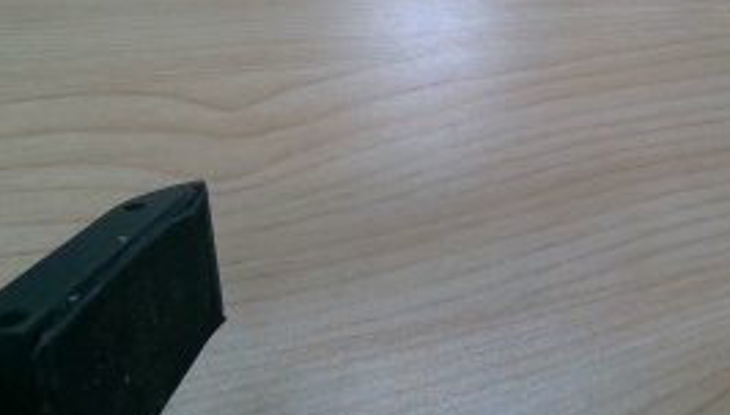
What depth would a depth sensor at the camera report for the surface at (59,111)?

Depth: 168 millimetres.

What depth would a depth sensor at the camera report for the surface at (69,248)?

Depth: 72 millimetres.

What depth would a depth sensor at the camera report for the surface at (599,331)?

Depth: 124 millimetres.

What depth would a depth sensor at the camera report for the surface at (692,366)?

Depth: 118 millimetres.

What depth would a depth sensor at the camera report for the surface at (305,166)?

Depth: 154 millimetres.

